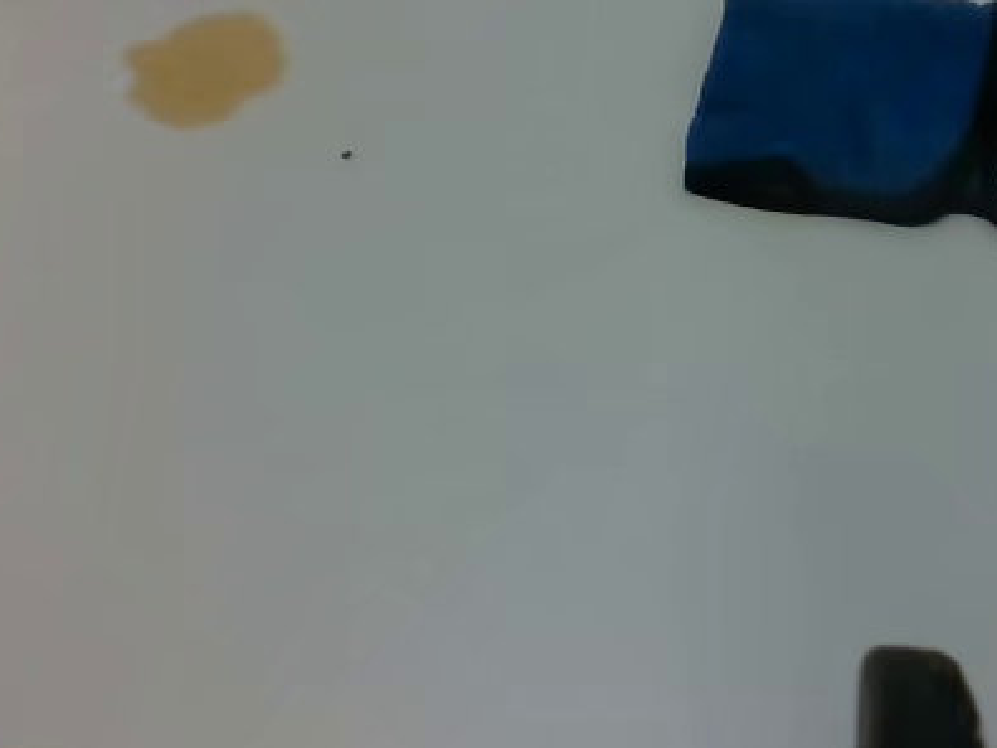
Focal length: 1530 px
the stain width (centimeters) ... 6.3
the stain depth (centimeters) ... 62.1
